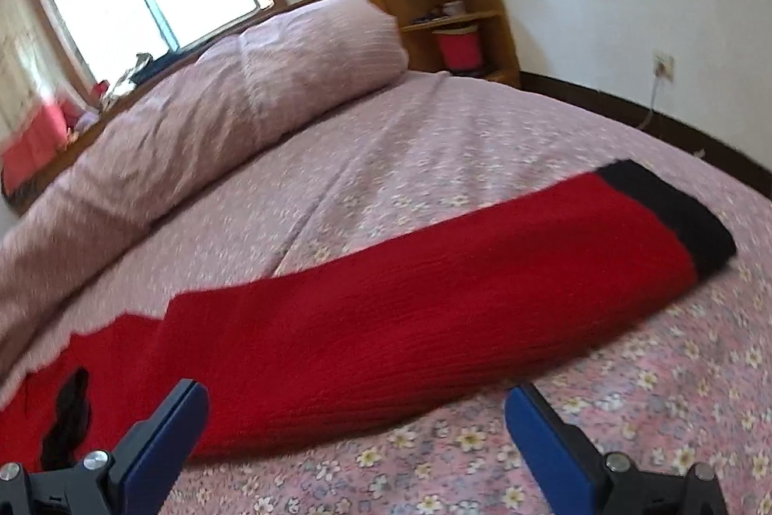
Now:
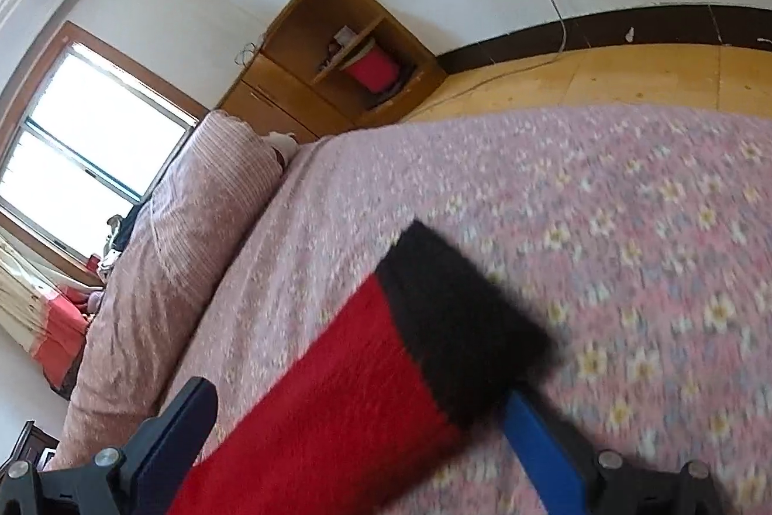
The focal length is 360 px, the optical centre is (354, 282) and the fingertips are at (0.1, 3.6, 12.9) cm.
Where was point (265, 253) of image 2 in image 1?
[406, 120]
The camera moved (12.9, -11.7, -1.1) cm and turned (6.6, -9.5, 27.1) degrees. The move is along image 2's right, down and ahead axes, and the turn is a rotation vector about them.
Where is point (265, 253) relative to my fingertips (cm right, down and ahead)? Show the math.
Match in image 1: (406, 120)
Lens distortion: small
Without the rotation = (406, 120) rotated by (-6.6, 9.5, -27.1) degrees = (393, 144)
Shift in x = 393 - 265 = 128 px
Pixels from centre = 393 - 354 = 39 px
Depth = (focal length × move right - pixels from centre × move ahead) / shift = (360 × 12.9 - 39 × (-1.1)) / 128 = (4644 - (-42.9)) / 128 = 4686.9 / 128 = 36.6 cm
Right of the camera ≈ -9.2 cm
Down from the camera ≈ -3.1 cm
From the fingertips = (right, down, depth) - fingertips = (-9.2, -3.1, 36.6) - (0.1, 3.6, 12.9) = (-9.3, -6.7, 23.7) cm
Between the fingers? no
